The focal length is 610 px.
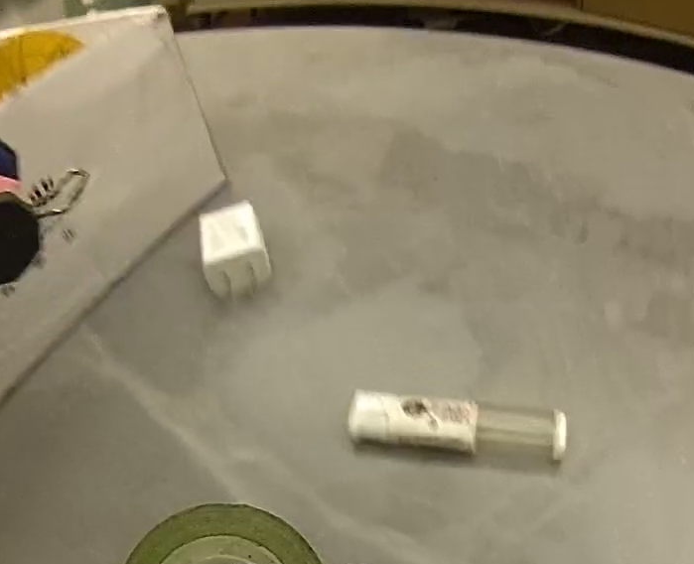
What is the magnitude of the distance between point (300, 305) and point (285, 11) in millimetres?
1785

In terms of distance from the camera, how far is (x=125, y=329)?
0.294 metres

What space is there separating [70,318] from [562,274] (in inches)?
9.53

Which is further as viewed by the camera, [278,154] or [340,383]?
[278,154]

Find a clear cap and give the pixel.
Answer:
(516, 431)

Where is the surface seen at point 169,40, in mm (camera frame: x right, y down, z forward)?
(-89, -133, 300)

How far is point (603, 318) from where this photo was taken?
0.253 m

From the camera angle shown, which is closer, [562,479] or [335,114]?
[562,479]

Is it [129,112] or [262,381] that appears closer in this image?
[262,381]

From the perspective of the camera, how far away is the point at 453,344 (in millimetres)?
254

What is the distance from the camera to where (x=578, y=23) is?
1.407 m

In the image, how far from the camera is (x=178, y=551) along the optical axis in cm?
11.7

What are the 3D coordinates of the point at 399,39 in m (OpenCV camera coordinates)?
(0.048, -0.214, 0.506)

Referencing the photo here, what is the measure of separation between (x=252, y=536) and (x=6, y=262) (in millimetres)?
75

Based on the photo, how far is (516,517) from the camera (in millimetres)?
194

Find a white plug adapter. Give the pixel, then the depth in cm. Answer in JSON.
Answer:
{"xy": [233, 253], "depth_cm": 28.5}

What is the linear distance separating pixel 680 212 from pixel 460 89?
0.182 meters

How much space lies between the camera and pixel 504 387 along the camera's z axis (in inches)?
9.22

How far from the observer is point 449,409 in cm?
21.8
